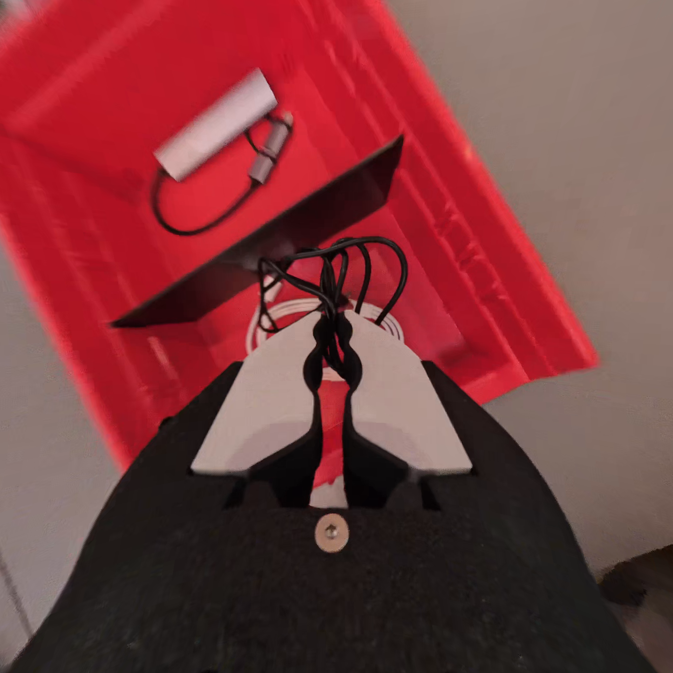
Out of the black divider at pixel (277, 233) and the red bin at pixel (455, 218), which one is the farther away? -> black divider
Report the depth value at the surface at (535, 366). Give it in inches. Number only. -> 5.8
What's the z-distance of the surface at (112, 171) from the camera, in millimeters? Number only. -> 226
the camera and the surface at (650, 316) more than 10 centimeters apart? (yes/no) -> yes
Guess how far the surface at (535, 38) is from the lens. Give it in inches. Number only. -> 8.1
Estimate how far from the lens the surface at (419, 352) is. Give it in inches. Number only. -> 8.6
